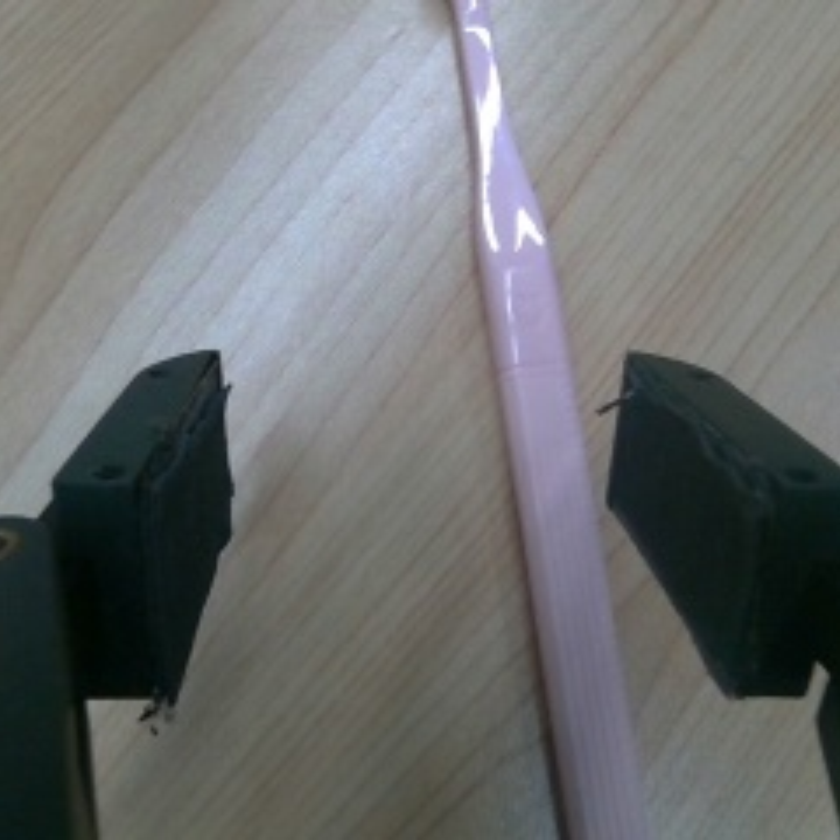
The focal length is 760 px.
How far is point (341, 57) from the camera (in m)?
0.142
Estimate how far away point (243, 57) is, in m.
0.141
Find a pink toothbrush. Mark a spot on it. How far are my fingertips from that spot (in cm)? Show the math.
Where the fingertips would meet: pixel (442, 433), depth ≈ 11.2 cm
Pink toothbrush: pixel (544, 474), depth ≈ 13.2 cm
Ahead = object depth - fingertip depth = 13.2 - 11.2 = 2.0 cm
Right of the fingertips ≈ 2.0 cm
Down from the fingertips ≈ 0.7 cm
Straight-line distance = √(ahead² + right² + down²) = √(2.0² + 2.0² + 0.7²) = 2.9 cm
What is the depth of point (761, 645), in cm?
7.8
